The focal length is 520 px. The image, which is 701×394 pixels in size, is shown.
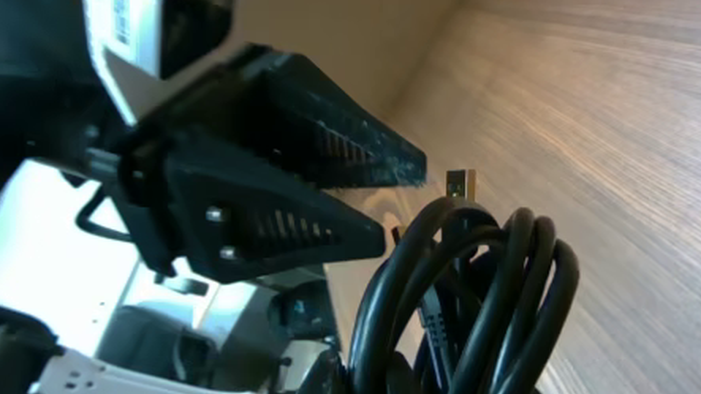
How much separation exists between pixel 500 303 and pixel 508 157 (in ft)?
1.636

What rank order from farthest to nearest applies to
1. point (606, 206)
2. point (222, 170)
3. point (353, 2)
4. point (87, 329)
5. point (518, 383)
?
point (87, 329)
point (353, 2)
point (606, 206)
point (222, 170)
point (518, 383)

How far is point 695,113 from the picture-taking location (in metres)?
0.388

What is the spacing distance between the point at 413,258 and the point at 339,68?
33.34 inches

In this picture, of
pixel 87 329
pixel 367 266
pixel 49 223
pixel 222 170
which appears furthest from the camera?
pixel 87 329

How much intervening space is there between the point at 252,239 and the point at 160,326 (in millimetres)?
2798

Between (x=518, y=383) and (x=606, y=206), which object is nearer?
(x=518, y=383)

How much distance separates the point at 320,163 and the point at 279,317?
227.7 centimetres

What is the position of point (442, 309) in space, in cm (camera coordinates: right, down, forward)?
(2.1, 2.6, 11.8)

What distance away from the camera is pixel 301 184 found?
181 mm

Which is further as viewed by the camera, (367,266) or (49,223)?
(49,223)

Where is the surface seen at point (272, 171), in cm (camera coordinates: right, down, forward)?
(-2.7, -0.9, 18.1)

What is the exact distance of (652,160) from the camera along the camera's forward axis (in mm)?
407

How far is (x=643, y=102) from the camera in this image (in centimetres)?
43.7

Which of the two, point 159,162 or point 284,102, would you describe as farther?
point 284,102

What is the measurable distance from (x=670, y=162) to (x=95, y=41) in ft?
1.320

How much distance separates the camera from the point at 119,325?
2.734 meters

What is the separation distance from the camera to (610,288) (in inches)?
15.70

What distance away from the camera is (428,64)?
0.886 m

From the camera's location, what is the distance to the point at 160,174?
0.188m

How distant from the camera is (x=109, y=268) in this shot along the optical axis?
270.7 cm

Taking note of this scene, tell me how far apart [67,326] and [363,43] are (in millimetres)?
2640

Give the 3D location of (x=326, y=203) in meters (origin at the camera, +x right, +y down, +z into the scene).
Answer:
(-0.008, 0.002, 0.178)
